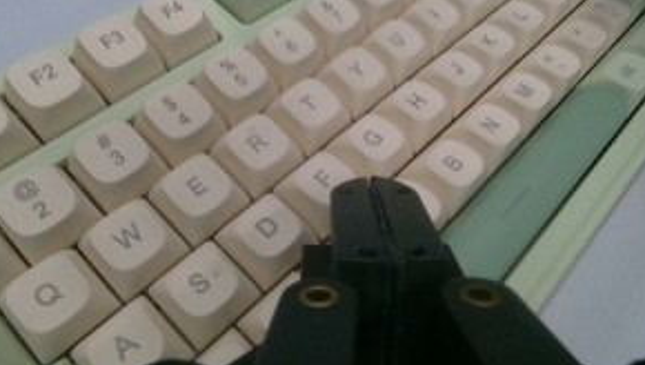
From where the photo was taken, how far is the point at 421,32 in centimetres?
15.3

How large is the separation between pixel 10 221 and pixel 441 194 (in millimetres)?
98

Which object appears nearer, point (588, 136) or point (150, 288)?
point (150, 288)

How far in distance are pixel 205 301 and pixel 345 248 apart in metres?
0.04

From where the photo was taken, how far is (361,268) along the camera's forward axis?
72 mm

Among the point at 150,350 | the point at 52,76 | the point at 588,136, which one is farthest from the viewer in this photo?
the point at 588,136

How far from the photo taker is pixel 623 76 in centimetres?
15.3

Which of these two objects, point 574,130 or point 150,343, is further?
point 574,130

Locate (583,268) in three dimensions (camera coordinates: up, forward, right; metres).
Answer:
(-0.026, 0.146, 0.079)

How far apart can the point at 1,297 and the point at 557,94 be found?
6.07 inches

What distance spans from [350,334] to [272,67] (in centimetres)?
9.2

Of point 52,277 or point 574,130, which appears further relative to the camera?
point 574,130

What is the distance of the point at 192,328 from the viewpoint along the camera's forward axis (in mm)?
97

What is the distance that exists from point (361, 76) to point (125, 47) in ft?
0.21

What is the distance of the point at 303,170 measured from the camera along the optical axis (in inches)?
4.73

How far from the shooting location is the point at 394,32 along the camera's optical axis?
14.9cm

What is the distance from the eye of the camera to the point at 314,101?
0.429 feet

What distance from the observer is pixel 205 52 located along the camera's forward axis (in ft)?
0.46

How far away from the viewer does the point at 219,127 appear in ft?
0.41

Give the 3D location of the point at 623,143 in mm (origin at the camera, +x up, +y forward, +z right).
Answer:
(12, 145, 90)

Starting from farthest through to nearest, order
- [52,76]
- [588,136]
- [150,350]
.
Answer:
[588,136]
[52,76]
[150,350]

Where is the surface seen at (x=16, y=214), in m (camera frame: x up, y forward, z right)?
(-0.007, 0.101, -0.065)
